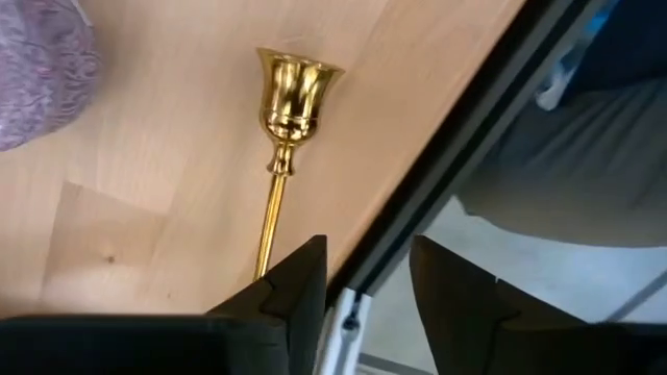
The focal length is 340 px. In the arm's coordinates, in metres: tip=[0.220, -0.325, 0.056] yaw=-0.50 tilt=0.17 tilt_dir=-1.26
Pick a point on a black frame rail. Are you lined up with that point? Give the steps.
Black frame rail: pixel (458, 135)
Spot straight below the gripper: (341, 170)
Error right in the image ≈ 0.058 m
Error up in the image ≈ 0.017 m
Image right, in the arm's axes = (cos(yaw), sin(yaw)) = (cos(-0.50), sin(-0.50)) = (0.878, -0.479)
Image up, in the arm's axes = (-sin(yaw), cos(yaw)) = (0.479, 0.878)
Move = error right · image right + error up · image up = 0.058 · (0.878, -0.479) + 0.017 · (0.479, 0.878) = (0.059, -0.013) m
New position = tip + move = (0.220, -0.325) + (0.059, -0.013) = (0.279, -0.338) m
Distance to move = √(0.059² + (-0.013)²) = 0.060 m
Lined up (within 0.02 m)? 0.060 ≥ 0.02, so no
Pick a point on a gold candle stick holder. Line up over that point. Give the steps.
Gold candle stick holder: pixel (281, 156)
Spot straight below the gripper: (341, 170)
Error right in the image ≈ -0.027 m
Error up in the image ≈ 0.015 m
Image right, in the arm's axes = (cos(yaw), sin(yaw)) = (cos(-0.50), sin(-0.50)) = (0.878, -0.479)
Image up, in the arm's axes = (-sin(yaw), cos(yaw)) = (0.479, 0.878)
Move = error right · image right + error up · image up = -0.027 · (0.878, -0.479) + 0.015 · (0.479, 0.878) = (-0.017, 0.026) m
New position = tip + move = (0.220, -0.325) + (-0.017, 0.026) = (0.203, -0.299) m
Distance to move = √((-0.017)² + 0.026²) = 0.031 m
Lined up before the move (within 0.02 m)? 0.031 ≥ 0.02, so no
